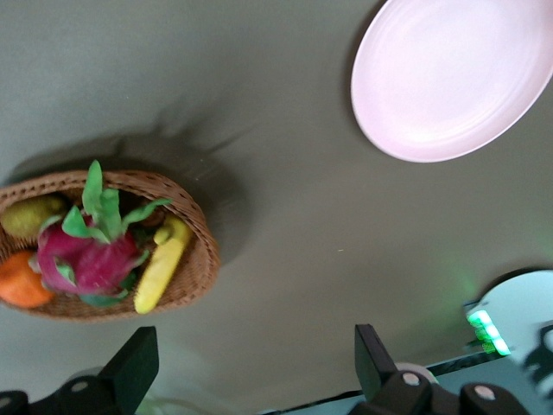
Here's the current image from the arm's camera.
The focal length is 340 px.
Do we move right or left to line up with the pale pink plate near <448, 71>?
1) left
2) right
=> 2) right
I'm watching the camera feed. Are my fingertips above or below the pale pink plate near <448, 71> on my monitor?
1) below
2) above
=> 1) below
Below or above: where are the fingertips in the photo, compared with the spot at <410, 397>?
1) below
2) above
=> 2) above
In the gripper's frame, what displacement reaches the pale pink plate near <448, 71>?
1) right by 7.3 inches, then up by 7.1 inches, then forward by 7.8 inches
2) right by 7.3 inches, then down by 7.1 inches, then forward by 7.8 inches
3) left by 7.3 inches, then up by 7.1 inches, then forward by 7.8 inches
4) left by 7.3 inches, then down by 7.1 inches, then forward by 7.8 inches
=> 1) right by 7.3 inches, then up by 7.1 inches, then forward by 7.8 inches
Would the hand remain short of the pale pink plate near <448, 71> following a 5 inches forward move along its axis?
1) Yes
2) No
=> 1) Yes
